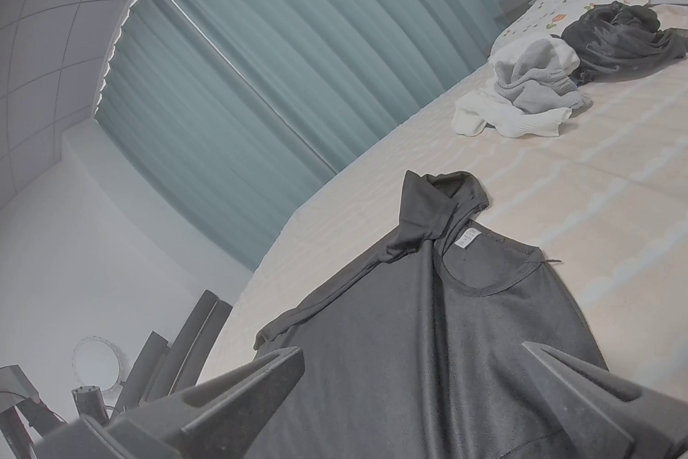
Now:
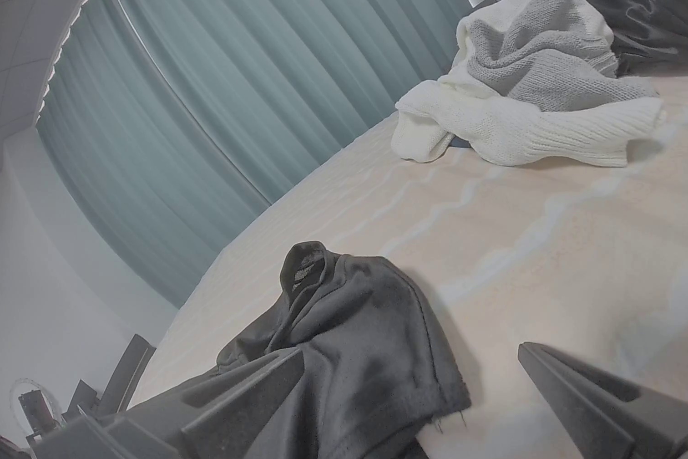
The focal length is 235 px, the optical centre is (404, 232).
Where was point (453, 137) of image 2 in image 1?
[486, 123]
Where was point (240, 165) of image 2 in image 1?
[307, 141]
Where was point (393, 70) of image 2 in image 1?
[438, 52]
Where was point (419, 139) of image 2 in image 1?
[468, 123]
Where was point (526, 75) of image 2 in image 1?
[521, 94]
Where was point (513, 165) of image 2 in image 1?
[513, 137]
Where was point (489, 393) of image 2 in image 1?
[495, 202]
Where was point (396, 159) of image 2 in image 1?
[453, 133]
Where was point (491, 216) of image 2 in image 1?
[500, 158]
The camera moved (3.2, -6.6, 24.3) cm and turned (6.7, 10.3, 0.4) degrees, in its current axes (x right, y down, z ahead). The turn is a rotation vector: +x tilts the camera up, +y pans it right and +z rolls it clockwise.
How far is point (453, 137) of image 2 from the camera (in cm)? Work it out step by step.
Match in image 1: (486, 123)
Lens distortion: too large to triangulate
Estimated depth ~ 27.4 cm
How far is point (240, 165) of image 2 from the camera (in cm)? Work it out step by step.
Match in image 1: (307, 141)
Lens distortion: too large to triangulate
Estimated depth ~ 124.9 cm
